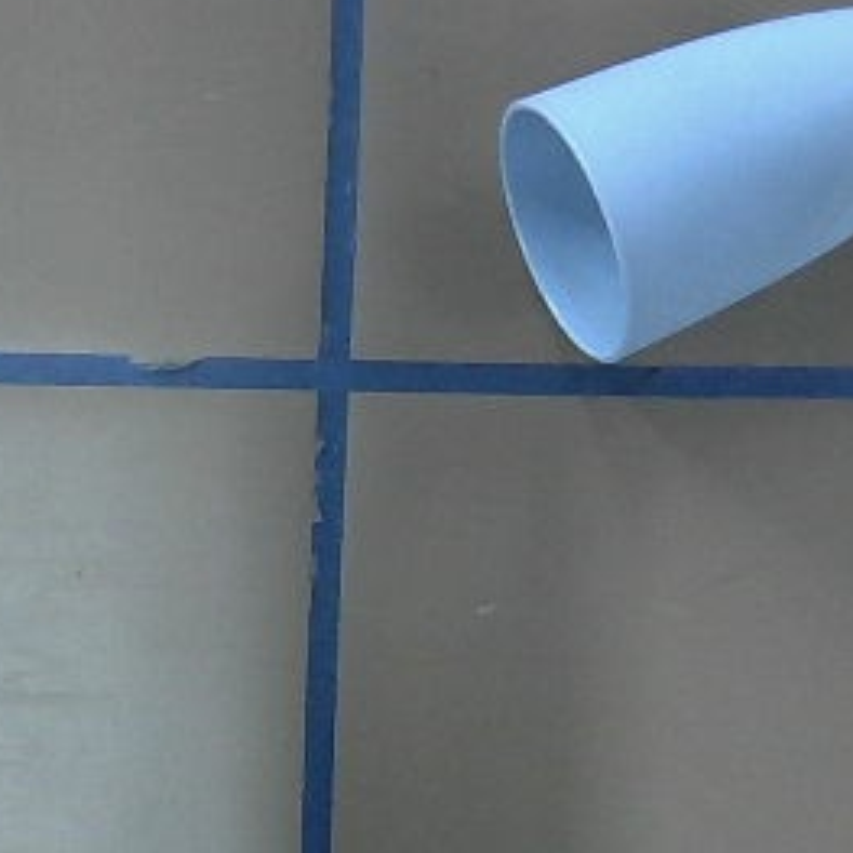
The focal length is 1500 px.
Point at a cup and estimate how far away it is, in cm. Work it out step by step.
Position in the image: (676, 180)
Edges: (688, 43), (772, 281)
Size in the image = sqrt((772 - 688)**2 + (281 - 43)**2) = 252 px
Actual size ~ 7.1 cm
Distance from the camera = focal length * actual size / size in the image = 1500 * 7.1 / 252 = 42.3 cm
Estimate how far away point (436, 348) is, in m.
0.461
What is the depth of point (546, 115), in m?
0.403
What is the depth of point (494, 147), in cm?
45.4
